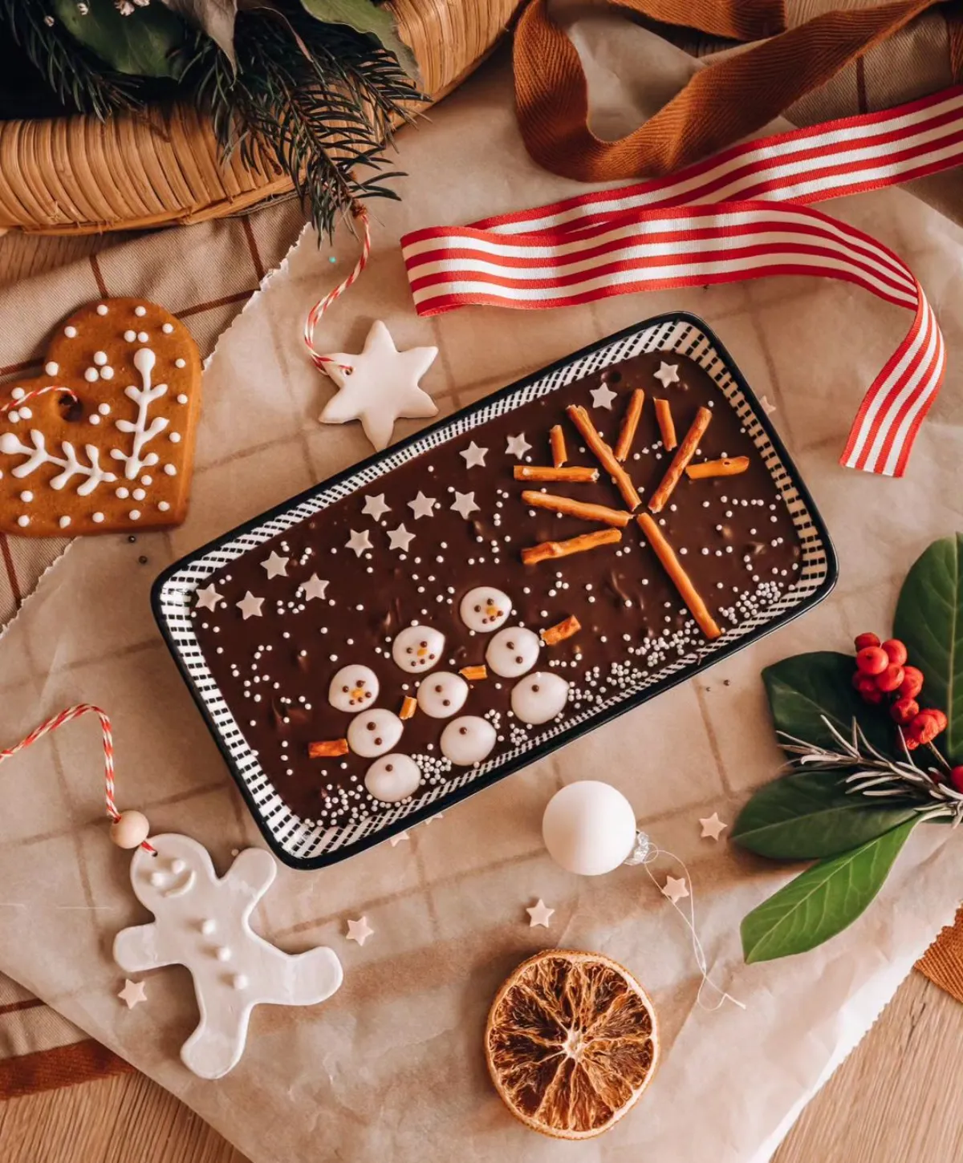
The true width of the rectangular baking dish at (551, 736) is 11.6 centimetres.
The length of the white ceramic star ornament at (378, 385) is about 4.8 centimetres.
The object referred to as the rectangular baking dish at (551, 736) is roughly 21.7 centimetres long.
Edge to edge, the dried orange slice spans 5.8 centimetres.
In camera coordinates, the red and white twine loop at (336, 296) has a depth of 55.3 centimetres.
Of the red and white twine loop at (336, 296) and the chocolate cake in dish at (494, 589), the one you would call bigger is the chocolate cake in dish.
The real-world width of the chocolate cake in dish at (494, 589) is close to 11.4 centimetres.
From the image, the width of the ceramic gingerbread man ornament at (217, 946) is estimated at 6.8 centimetres.
